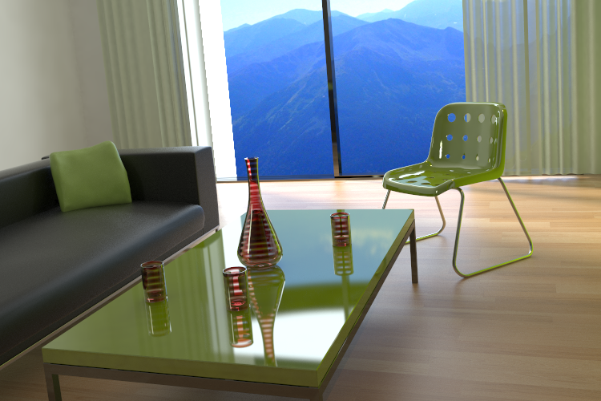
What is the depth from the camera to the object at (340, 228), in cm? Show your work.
Edge pixels: (339, 210), (341, 247)
True span across the view ≈ 14.5 cm
Apparent span = sqrt((341 - 339)^2 + (247 - 210)^2) = 37 px
Focal length ≈ 710 px
Distance = focal length * true span / apparent span = 710 * 14.5 / 37 = 278.2 cm
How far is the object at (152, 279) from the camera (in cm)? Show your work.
Edge pixels: (151, 260), (156, 302)
True span across the view ≈ 13.7 cm
Apparent span = sqrt((156 - 151)^2 + (302 - 260)^2) = 42 px
Distance = focal length * true span / apparent span = 710 * 13.7 / 42 = 231.6 cm
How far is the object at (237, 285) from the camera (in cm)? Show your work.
Edge pixels: (234, 266), (239, 310)
True span across the view ≈ 13.5 cm
Apparent span = sqrt((239 - 234)^2 + (310 - 266)^2) = 44 px
Distance = focal length * true span / apparent span = 710 * 13.5 / 44 = 217.8 cm
